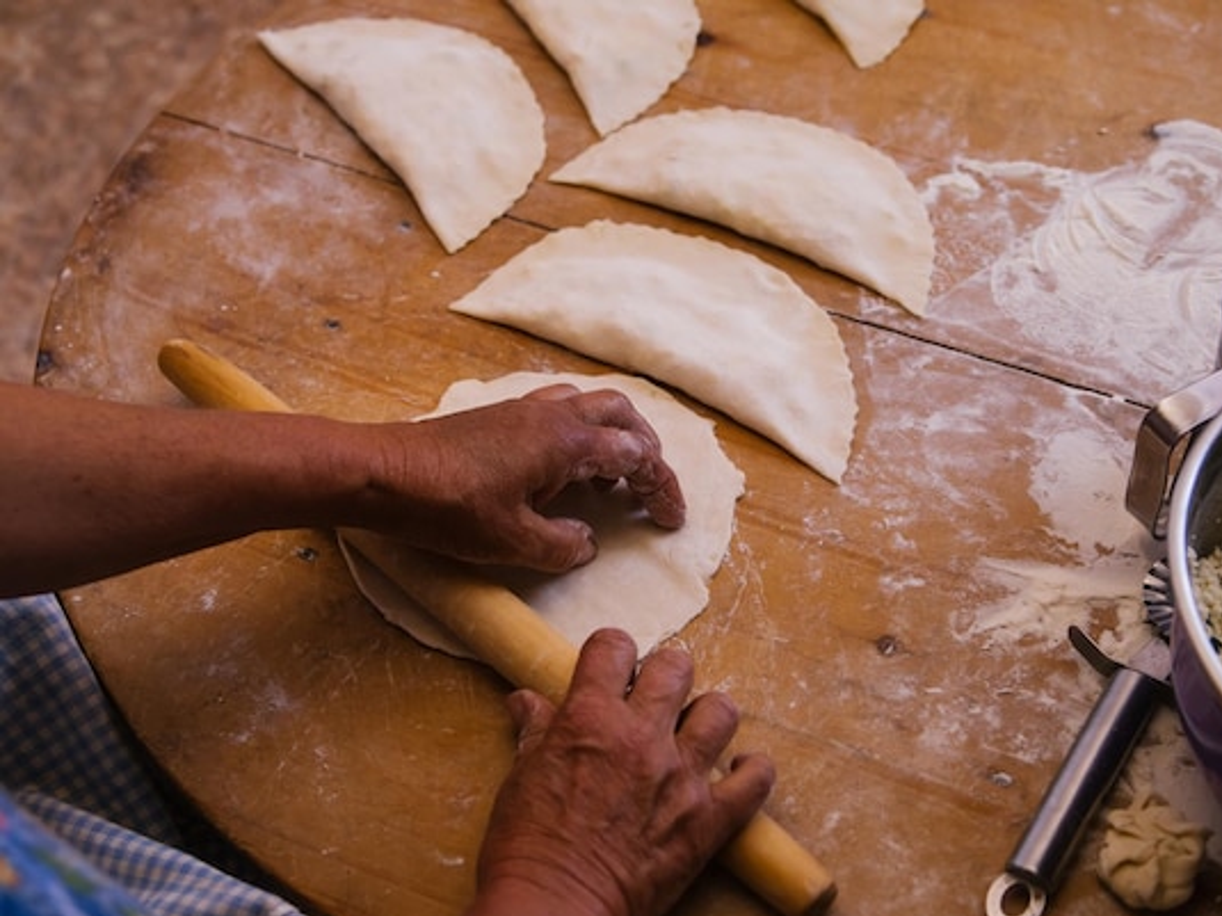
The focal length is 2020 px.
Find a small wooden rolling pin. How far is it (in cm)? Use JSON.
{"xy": [508, 638], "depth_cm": 90.6}
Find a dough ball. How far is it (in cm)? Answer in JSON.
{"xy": [1152, 855], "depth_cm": 85.0}
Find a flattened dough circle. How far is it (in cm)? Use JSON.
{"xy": [626, 537], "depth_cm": 97.9}
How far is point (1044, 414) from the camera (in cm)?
102.6
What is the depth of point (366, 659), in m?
0.934
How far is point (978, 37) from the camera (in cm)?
121.6
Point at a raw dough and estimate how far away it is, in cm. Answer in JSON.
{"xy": [686, 327], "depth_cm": 105.6}
